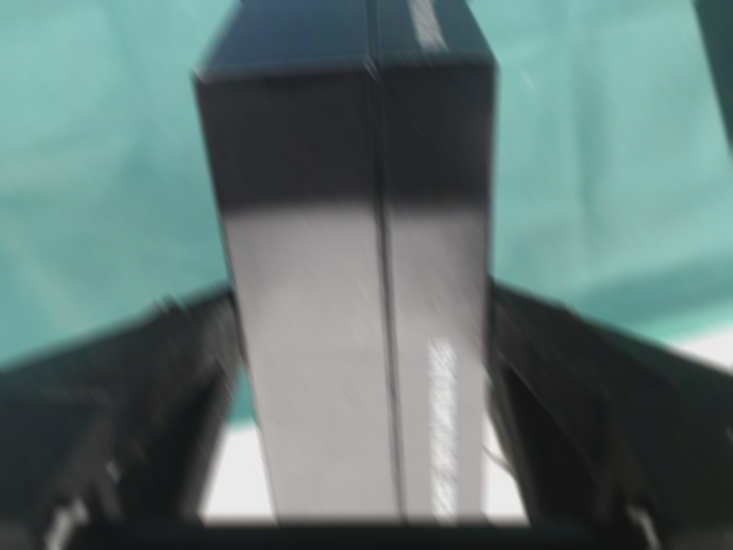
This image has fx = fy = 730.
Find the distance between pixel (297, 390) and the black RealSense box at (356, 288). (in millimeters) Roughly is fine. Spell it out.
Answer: twenty-nine millimetres
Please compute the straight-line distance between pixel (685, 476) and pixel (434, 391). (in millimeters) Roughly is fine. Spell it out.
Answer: seventy-six millimetres
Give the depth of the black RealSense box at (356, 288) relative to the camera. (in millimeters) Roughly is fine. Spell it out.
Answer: one hundred forty-five millimetres
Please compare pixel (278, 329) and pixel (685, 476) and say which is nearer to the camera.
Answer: pixel (685, 476)
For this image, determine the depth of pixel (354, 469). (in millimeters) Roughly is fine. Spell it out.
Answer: one hundred sixty-nine millimetres
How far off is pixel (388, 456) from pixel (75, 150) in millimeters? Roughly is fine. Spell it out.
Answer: three hundred forty-four millimetres
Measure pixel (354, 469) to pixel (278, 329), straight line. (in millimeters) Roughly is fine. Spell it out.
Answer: forty-two millimetres
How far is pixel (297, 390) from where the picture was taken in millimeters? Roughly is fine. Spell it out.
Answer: one hundred fifty-nine millimetres
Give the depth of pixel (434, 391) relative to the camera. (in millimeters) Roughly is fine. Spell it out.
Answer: one hundred fifty-nine millimetres
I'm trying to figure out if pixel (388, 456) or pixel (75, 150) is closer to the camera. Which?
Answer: pixel (388, 456)
